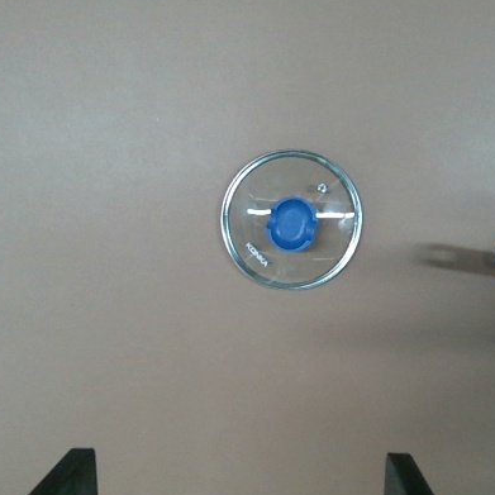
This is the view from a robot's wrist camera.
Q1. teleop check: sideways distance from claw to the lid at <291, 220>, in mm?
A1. 31 mm right

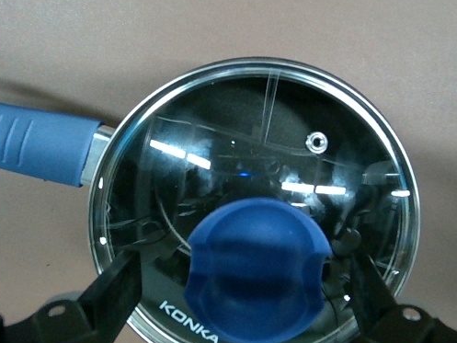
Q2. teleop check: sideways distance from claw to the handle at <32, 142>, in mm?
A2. 107 mm left

